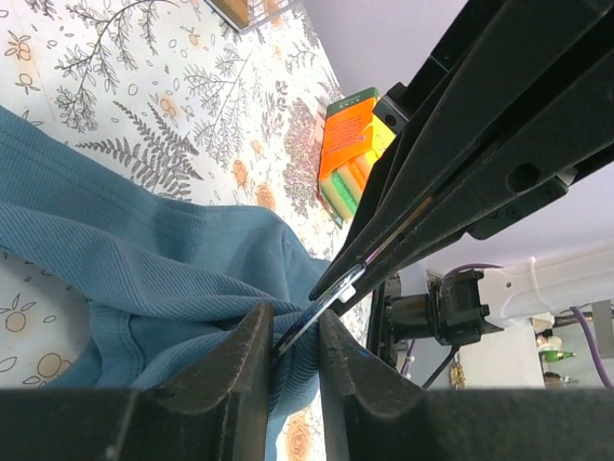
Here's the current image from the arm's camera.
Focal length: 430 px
> Does the hand's line of travel pass the garment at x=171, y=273 at a distance of 1.2 in or less? Write 1 for yes and 0 for no.
0
